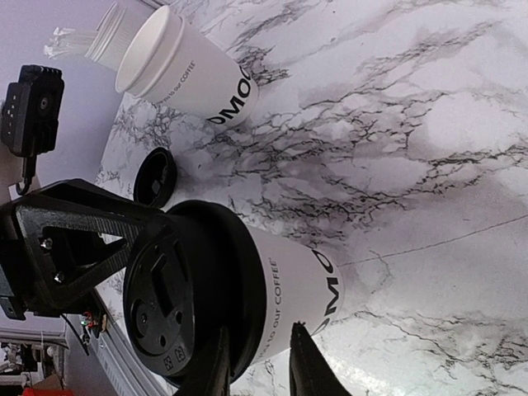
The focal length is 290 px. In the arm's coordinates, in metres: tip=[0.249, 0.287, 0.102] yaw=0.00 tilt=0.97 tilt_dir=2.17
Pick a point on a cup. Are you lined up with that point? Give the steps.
Cup: at (301, 285)
Where the gripper would land if it went straight down: (260, 339)
Offset right in the picture ≈ 0.000 m
Offset up in the picture ≈ 0.019 m
Picture right, in the arm's axes = (cos(yaw), sin(yaw)) = (cos(0.00), sin(0.00)) = (1.000, 0.000)
Picture up, in the arm's axes = (-sin(yaw), cos(yaw)) = (0.000, 1.000)
Move = offset right × picture right + offset up × picture up = 0.000 × (1.000, 0.000) + 0.019 × (0.000, 1.000) = (0.000, 0.019) m
Target = tip + move = (0.249, 0.287) + (0.000, 0.019) = (0.249, 0.306) m
Length of the move = √(0.000² + 0.019²) = 0.019 m
Lined up (within 0.02 m)? 0.019 < 0.02, so yes
